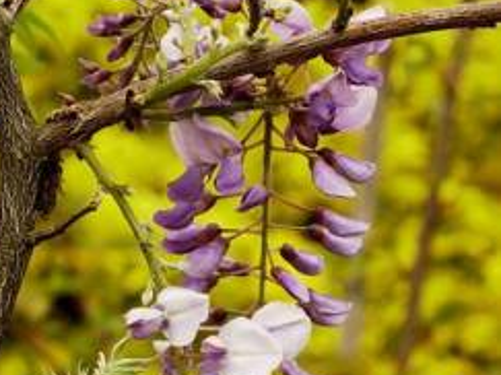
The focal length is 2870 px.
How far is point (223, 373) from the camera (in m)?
0.837
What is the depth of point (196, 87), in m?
0.841
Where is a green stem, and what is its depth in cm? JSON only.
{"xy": [266, 205], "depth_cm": 87.9}
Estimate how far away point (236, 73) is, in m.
0.833
